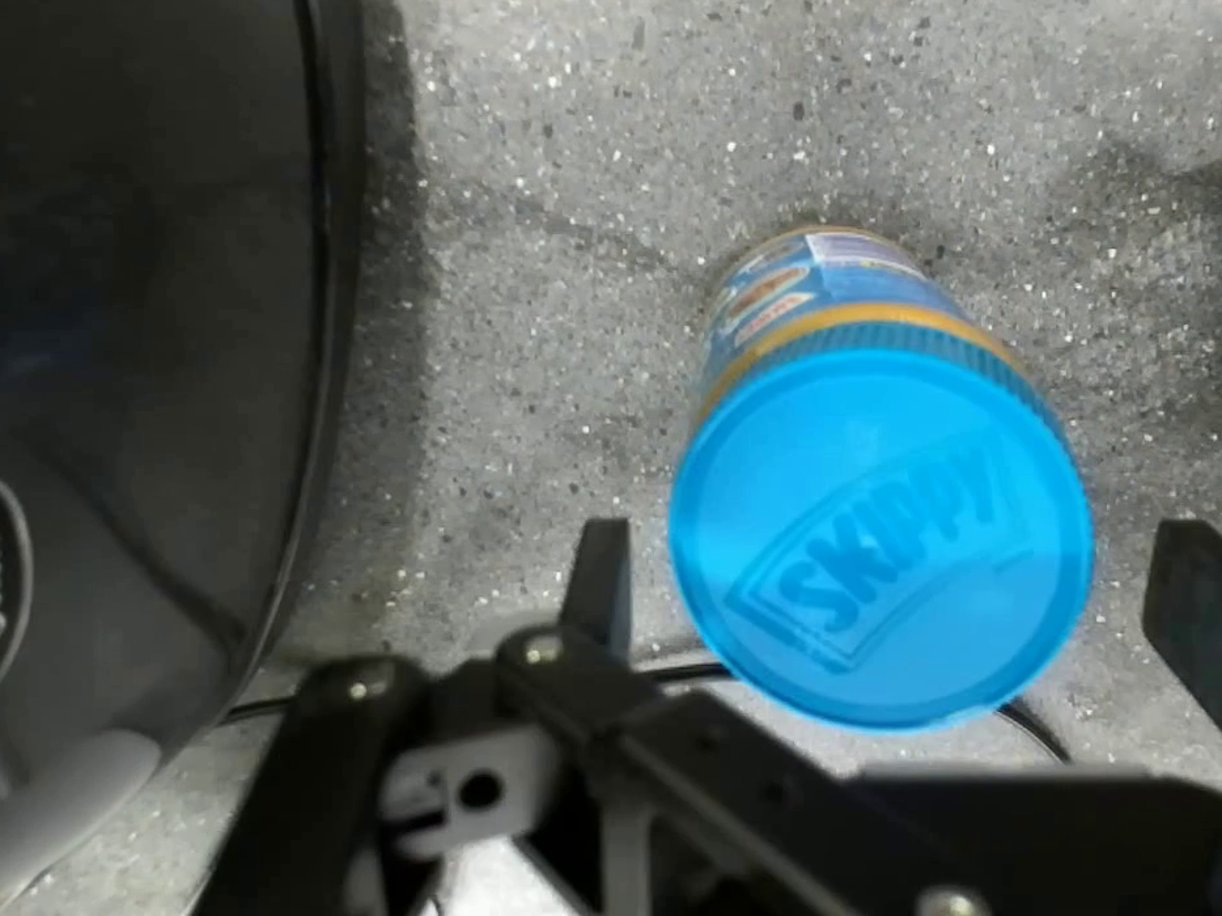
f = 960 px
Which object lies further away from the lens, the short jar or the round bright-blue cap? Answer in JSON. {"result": "short jar"}
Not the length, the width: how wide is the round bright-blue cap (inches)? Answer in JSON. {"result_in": 2.7}
